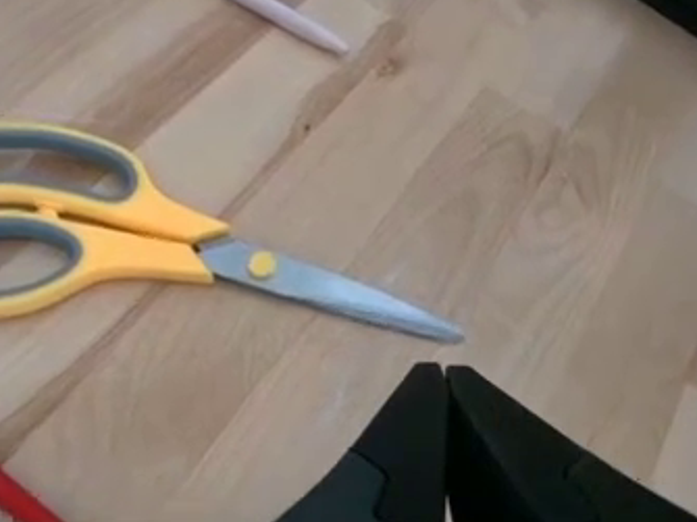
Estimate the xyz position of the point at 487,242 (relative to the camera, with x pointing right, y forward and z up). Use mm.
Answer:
(58, 279, 8)

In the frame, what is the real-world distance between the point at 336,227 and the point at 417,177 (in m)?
0.04

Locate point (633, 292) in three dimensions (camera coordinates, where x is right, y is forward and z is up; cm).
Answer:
(12.2, 28.4, -1.3)

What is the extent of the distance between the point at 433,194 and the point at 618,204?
9.0 centimetres

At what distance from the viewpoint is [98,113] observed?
0.27 meters

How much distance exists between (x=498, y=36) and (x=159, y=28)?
0.16m

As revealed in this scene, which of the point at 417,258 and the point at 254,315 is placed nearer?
the point at 254,315

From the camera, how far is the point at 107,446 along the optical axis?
21.1cm

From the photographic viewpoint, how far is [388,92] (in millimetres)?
305

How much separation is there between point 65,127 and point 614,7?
0.968 ft

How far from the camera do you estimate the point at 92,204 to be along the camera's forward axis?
23.8 cm

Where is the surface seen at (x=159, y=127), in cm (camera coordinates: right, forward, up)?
(-7.4, 27.0, 5.2)

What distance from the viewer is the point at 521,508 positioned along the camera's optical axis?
0.06 metres

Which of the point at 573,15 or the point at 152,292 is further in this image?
the point at 573,15

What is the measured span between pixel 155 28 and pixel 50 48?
4.3 centimetres

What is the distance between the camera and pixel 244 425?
0.22m

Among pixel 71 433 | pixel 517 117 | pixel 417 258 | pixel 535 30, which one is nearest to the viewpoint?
pixel 71 433

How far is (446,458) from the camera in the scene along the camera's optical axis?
0.240 ft

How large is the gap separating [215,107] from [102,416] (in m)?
0.13

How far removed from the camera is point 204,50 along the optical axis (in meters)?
0.29

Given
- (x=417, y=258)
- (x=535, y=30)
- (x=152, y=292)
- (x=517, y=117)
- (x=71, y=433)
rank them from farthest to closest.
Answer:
(x=535, y=30)
(x=517, y=117)
(x=417, y=258)
(x=152, y=292)
(x=71, y=433)

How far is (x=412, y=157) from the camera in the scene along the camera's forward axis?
11.47 inches

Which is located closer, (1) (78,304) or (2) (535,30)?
(1) (78,304)
